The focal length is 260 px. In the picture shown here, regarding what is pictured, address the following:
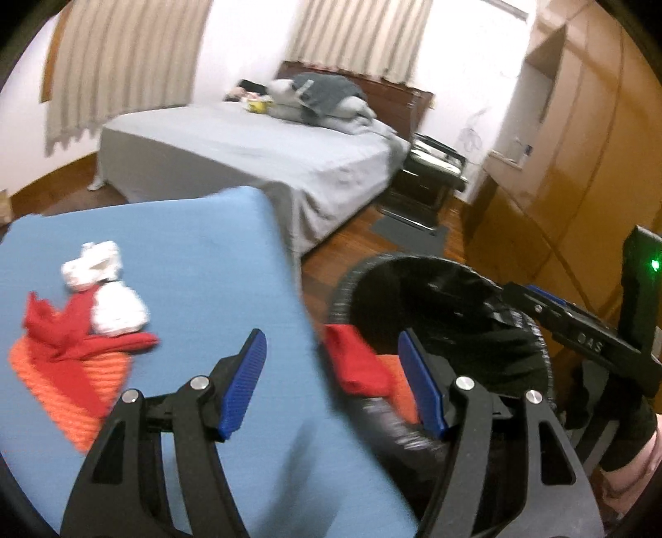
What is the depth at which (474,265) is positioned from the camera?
1.40m

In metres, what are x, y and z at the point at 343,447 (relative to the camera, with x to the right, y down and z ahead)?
(0.007, 0.132, 0.157)

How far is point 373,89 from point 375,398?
2.72 metres

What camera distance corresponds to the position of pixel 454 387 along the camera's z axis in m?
0.07

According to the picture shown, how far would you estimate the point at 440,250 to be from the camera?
1.60 metres

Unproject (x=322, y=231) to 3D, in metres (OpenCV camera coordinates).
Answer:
(-0.042, -0.162, 1.031)

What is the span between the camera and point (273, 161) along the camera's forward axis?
0.73 m

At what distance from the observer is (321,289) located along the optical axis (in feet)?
3.43

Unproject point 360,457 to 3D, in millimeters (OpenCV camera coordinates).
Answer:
(21, 140, 153)

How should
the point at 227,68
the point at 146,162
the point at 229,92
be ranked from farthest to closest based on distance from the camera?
1. the point at 229,92
2. the point at 227,68
3. the point at 146,162

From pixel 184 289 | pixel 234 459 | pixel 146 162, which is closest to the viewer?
pixel 234 459

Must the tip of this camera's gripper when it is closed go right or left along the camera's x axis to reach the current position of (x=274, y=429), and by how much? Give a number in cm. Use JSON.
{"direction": "left", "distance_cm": 4.2}

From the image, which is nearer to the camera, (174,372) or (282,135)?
(174,372)

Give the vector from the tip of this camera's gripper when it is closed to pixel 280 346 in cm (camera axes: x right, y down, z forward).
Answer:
(-4.6, 3.1, 8.4)

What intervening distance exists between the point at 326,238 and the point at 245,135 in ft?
2.17

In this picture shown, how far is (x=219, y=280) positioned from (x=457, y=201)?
265.0 cm

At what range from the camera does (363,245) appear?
1390 mm

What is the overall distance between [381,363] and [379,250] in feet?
4.04

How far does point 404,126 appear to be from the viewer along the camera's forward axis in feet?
6.98

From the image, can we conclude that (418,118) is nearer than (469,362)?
No

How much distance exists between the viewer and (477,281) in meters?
0.37

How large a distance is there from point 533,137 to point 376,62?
64.40 inches

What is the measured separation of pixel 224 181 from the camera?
736mm

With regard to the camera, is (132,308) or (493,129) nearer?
(132,308)

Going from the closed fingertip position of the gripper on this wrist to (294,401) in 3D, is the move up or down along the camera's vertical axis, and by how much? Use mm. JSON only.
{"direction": "down", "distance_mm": 67}

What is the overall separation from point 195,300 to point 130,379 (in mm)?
104

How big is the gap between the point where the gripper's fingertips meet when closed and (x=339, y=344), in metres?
0.08
